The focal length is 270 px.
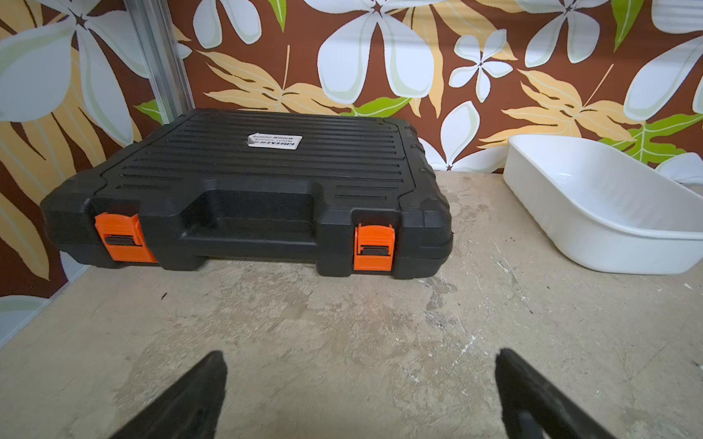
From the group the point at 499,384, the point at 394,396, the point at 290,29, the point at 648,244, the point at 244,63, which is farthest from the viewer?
the point at 244,63

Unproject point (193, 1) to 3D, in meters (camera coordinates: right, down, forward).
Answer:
(-0.225, -0.294, 0.394)

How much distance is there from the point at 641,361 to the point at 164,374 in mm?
368

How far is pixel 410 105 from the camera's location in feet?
1.490

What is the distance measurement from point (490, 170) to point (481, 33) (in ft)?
0.728

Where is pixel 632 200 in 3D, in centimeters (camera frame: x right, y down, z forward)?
(39.0, -2.5, 36.2)

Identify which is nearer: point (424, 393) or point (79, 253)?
point (424, 393)

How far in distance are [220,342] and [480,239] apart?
0.292m

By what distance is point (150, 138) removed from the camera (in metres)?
0.342

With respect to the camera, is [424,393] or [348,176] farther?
[348,176]

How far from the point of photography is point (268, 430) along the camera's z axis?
183 mm

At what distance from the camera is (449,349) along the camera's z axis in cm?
22.4

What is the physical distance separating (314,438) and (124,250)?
22.1 centimetres

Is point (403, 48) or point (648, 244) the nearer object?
point (648, 244)

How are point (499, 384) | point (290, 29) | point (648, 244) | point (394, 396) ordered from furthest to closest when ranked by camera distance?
point (290, 29), point (648, 244), point (394, 396), point (499, 384)

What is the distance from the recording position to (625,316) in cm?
24.7

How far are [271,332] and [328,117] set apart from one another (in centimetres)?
30.5

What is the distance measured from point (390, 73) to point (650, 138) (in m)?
0.481

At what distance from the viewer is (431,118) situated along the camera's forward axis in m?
0.465

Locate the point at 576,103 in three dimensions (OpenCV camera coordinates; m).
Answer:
(0.378, -0.182, 0.437)

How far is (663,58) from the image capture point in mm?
390

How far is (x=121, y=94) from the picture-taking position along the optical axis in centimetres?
37.6

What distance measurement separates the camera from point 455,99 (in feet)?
1.461
